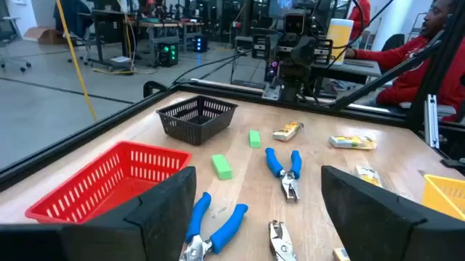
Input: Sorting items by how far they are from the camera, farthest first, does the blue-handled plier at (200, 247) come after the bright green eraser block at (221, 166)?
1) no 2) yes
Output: 2
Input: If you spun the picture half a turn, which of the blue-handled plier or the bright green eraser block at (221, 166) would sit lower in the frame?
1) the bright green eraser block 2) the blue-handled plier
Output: 1
